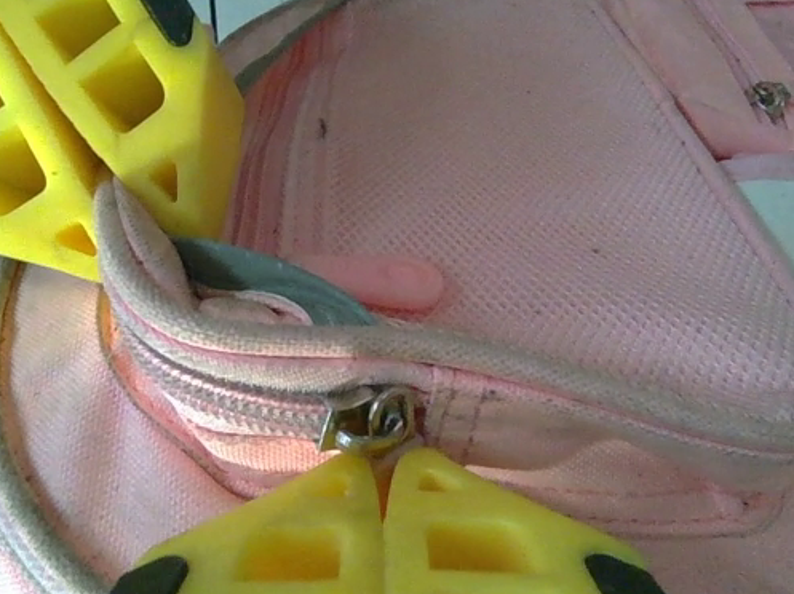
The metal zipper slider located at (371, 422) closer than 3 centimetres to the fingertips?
yes
